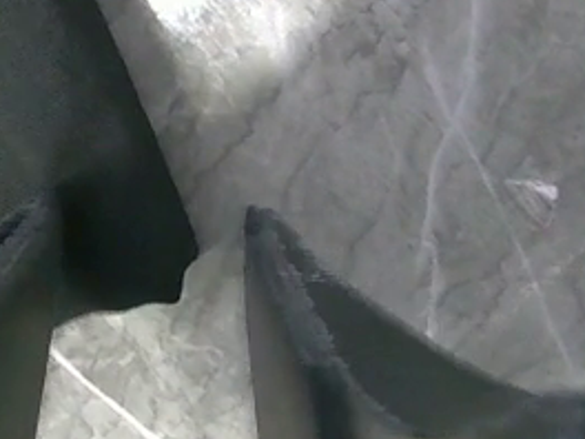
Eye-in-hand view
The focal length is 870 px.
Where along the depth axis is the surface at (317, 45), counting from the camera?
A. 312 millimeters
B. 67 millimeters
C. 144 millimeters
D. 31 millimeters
C
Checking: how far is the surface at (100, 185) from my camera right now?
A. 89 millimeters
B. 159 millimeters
B
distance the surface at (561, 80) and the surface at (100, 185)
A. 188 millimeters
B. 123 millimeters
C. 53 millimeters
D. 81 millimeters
D
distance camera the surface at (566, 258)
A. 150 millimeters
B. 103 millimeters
A
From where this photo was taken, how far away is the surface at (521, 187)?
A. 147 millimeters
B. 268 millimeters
A
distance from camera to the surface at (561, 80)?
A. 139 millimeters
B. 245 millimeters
A
